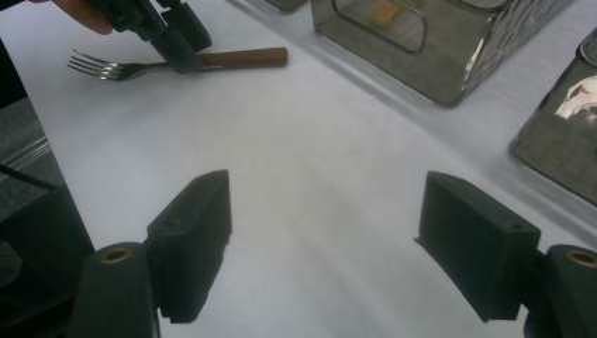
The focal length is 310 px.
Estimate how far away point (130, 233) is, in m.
0.202
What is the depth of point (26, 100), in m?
1.282
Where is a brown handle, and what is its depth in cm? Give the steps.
Location: (271, 57)
Edges: (205, 61), (286, 56)
Span in pixels = sqrt((286 - 205)^2 + (61 - 56)^2) = 81 px
True span ≈ 7.4 cm
Depth = focal length * true span / span in pixels = 310 * 7.4 / 81 = 28.3 cm
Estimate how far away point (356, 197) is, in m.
0.195
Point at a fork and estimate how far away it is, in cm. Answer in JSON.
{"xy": [109, 71], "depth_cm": 29.4}
